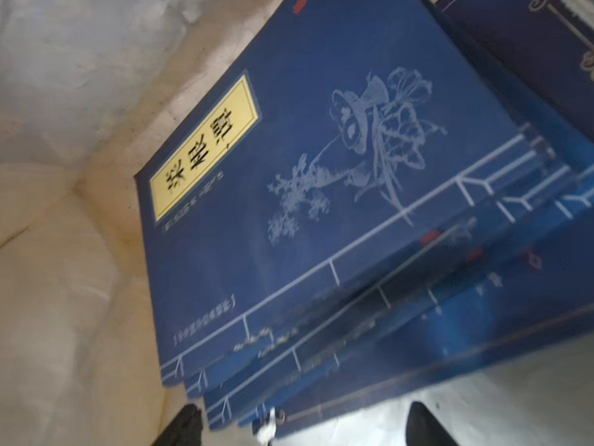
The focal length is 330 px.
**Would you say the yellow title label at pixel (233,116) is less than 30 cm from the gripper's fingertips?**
Yes.

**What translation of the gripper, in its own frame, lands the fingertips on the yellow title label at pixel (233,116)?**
Left: 3.8 cm; up: 6.2 cm; forward: 11.7 cm.

